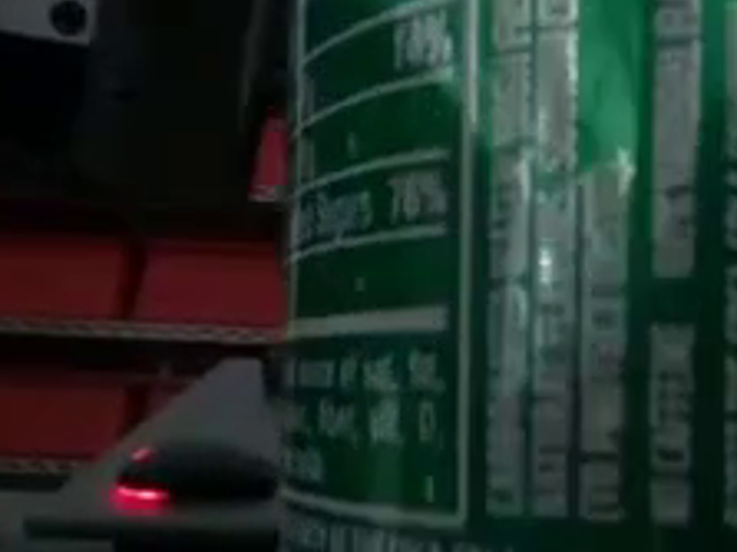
Who is nearer to the camera, point (355, 41) or point (252, 249)?
A) point (355, 41)
B) point (252, 249)
=> A)
If you stretched a string from point (252, 249) straight to point (259, 388), how long would it be?
A) 286.8 cm
B) 551.3 cm
C) 77.6 cm
D) 149.2 cm
=> D)
Point (259, 388) nearer to the lens than point (127, 51)?
A) Yes
B) No
=> B)
What distance is point (216, 457) from the camera at?
A) 410.7 cm
B) 41.6 cm
C) 191.5 cm
D) 89.3 cm
=> D)
Tell me the distance between the camera and point (186, 494).
A) 87.8 cm
B) 50.2 cm
C) 267.8 cm
D) 153.3 cm
=> A)
